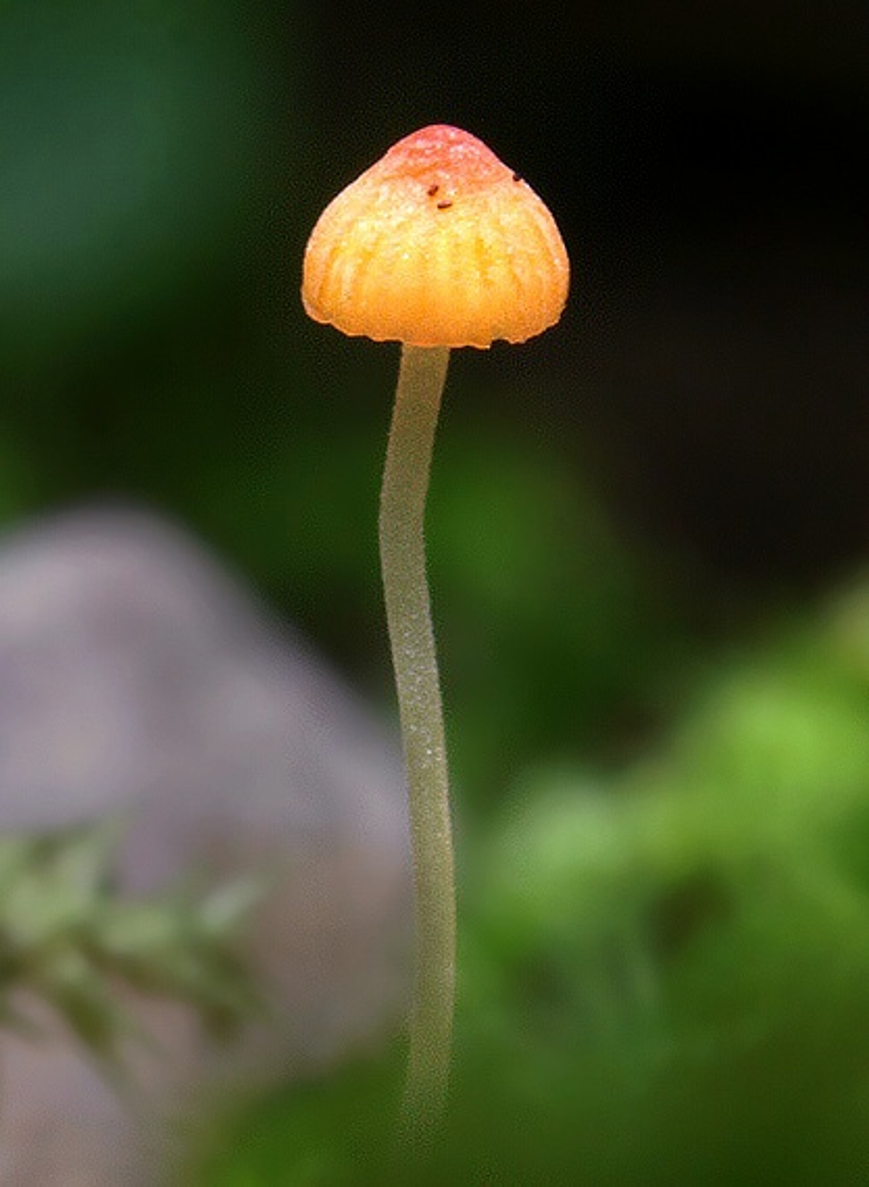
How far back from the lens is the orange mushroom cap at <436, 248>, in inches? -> 3.9 in.
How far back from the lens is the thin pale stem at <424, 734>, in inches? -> 4.2 in.
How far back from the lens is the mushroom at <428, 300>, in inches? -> 3.8 in.
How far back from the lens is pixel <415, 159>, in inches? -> 4.0 in.
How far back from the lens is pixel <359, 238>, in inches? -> 3.9 in.
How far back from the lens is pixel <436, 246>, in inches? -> 3.9 in.
